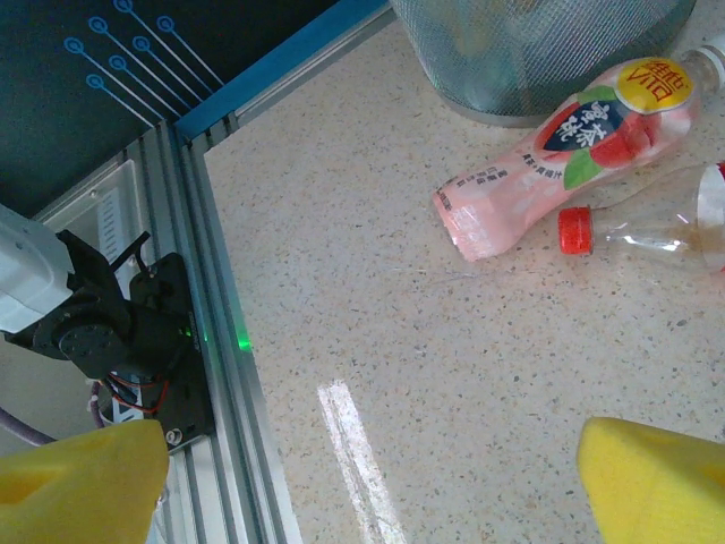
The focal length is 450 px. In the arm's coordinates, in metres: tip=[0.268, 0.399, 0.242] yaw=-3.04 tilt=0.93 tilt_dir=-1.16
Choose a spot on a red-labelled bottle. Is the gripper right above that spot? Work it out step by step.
Red-labelled bottle: at (671, 223)
Going straight down, the gripper lands at: (503, 457)
Gap right in the picture ~ 0.115 m
Gap up in the picture ~ 0.120 m
Picture right, in the arm's axes = (cos(yaw), sin(yaw)) = (cos(-3.04), sin(-3.04)) = (-0.995, -0.101)
Picture up, in the arm's axes = (-sin(yaw), cos(yaw)) = (0.101, -0.995)
Move = gap right * picture right + gap up * picture up = 0.115 * (-0.995, -0.101) + 0.120 * (0.101, -0.995) = (-0.102, -0.131) m
Goal = tip + move = (0.268, 0.399) + (-0.102, -0.131) = (0.166, 0.268) m
Distance to move = sqrt((-0.102)**2 + (-0.131)**2) = 0.166 m
Lined up (within 0.02 m)? 0.166 >= 0.02, so no
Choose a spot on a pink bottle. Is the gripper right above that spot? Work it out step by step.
Pink bottle: at (638, 110)
Going straight down, the gripper lands at: (503, 457)
Gap right in the picture ~ 0.112 m
Gap up in the picture ~ 0.189 m
Picture right, in the arm's axes = (cos(yaw), sin(yaw)) = (cos(-3.04), sin(-3.04)) = (-0.995, -0.101)
Picture up, in the arm's axes = (-sin(yaw), cos(yaw)) = (0.101, -0.995)
Move = gap right * picture right + gap up * picture up = 0.112 * (-0.995, -0.101) + 0.189 * (0.101, -0.995) = (-0.092, -0.199) m
Goal = tip + move = (0.268, 0.399) + (-0.092, -0.199) = (0.176, 0.200) m
Distance to move = sqrt((-0.092)**2 + (-0.199)**2) = 0.219 m
Lined up (within 0.02 m)? 0.219 >= 0.02, so no
